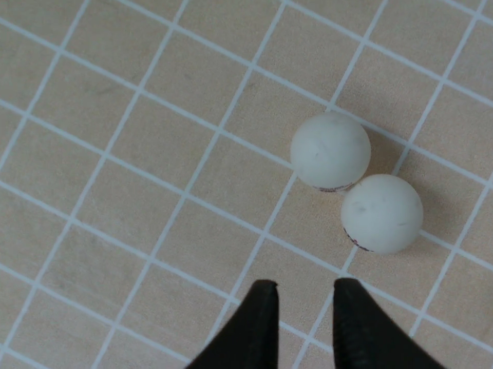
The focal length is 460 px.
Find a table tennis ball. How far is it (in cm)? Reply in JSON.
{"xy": [381, 214], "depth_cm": 21.3}
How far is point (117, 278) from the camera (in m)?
0.250
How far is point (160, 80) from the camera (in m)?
0.251
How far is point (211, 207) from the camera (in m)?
0.251
